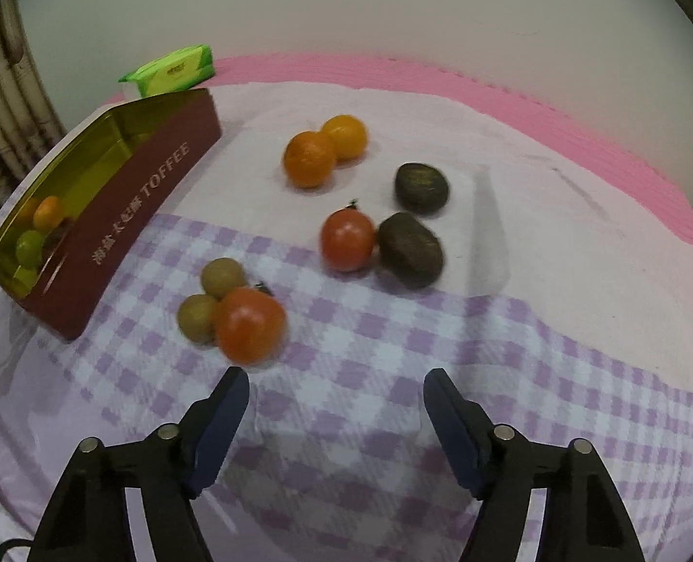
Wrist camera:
Query: What is the distance between the camera and the point at (231, 125) in centimetres?
Result: 25.2 cm
Query: please estimate depth for the point at (251, 510)
(Unit: centimetres)
Result: 9.5 cm
Query: How far away from the viewer does the point at (347, 72) sit in centimetres?
Result: 33.0 cm
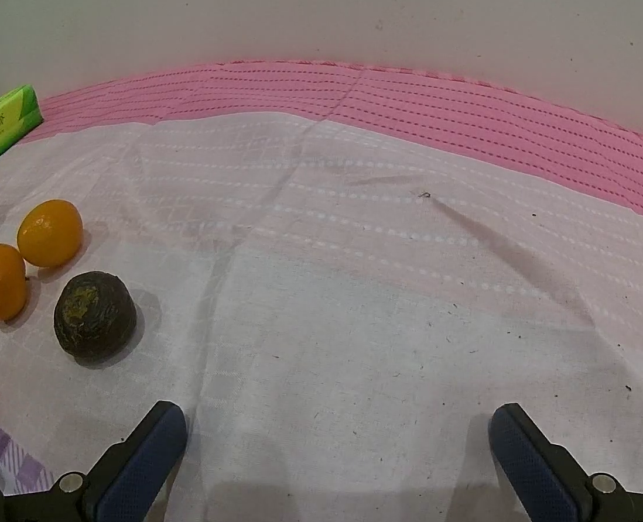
Query: What is the distance between the camera and the point at (300, 402) in centimetres?
Result: 10.8 cm
Query: please estimate depth for the point at (496, 60)
(Unit: centimetres)
Result: 28.1 cm
Query: How far away from the viewer does the point at (30, 381) sit in centimetres?
Result: 11.4 cm
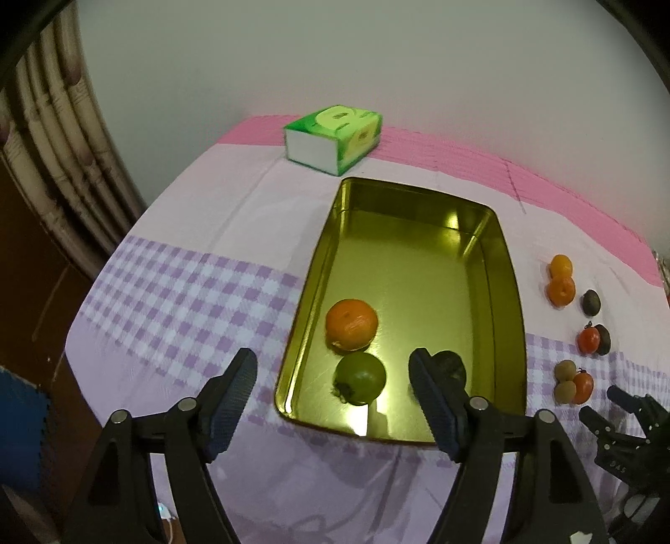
Query: What is the distance between the camera and the point at (384, 427) in centimetres?
Result: 17.0 cm
Query: please estimate depth for the point at (416, 152)
(Unit: centimetres)
Result: 38.5 cm
Query: How far away from the viewer does the point at (231, 343) sit in centimetres?
Result: 20.4 cm
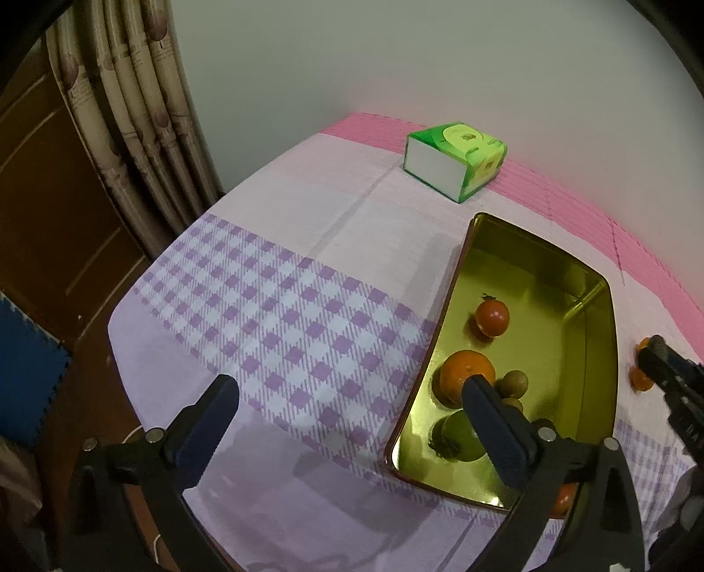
Query: What is the distance between the camera and the point at (333, 96) in centimetres?
Result: 47.2 cm
Query: please estimate depth for the point at (190, 229)
(Unit: centimetres)
Result: 28.6 cm
Query: How far away from the viewer does the point at (416, 74) sit in centimetres?
Result: 35.5 cm
